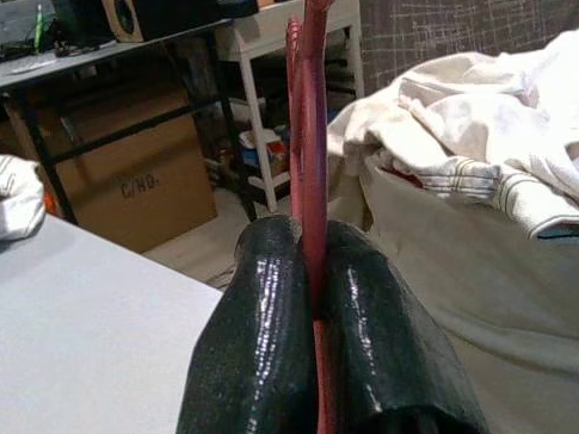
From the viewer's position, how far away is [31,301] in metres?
0.295

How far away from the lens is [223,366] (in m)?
0.061

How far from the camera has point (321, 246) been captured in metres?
0.078

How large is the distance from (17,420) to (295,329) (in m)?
0.209

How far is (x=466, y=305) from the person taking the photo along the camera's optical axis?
1.164 feet

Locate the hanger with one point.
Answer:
(309,122)

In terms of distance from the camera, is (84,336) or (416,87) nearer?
(84,336)

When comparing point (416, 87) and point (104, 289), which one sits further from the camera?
point (416, 87)

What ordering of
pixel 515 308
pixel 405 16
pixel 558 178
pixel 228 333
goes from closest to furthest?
pixel 228 333 < pixel 558 178 < pixel 515 308 < pixel 405 16

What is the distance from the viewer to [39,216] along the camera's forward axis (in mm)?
386

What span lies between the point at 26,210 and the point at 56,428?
22.6 cm

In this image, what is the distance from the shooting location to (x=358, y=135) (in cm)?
38.5

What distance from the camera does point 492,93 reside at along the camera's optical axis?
33.1cm

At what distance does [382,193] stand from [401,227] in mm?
30

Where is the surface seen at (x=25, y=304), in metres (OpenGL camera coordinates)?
(-0.161, -0.054, -0.292)

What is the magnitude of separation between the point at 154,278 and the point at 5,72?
1.146 meters

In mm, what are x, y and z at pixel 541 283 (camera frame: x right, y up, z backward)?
(149, -39, -294)

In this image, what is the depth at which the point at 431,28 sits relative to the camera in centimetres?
60.8
